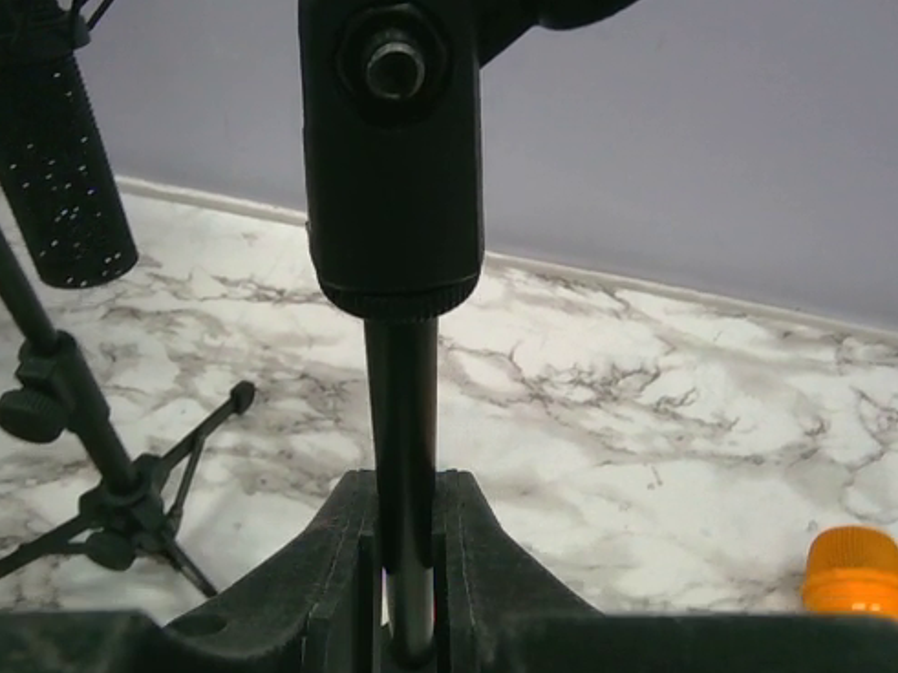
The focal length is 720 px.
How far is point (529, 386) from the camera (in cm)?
45.1
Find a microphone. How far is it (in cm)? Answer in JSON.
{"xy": [8, 52], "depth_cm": 22.0}
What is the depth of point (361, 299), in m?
0.085
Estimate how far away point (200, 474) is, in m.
0.400
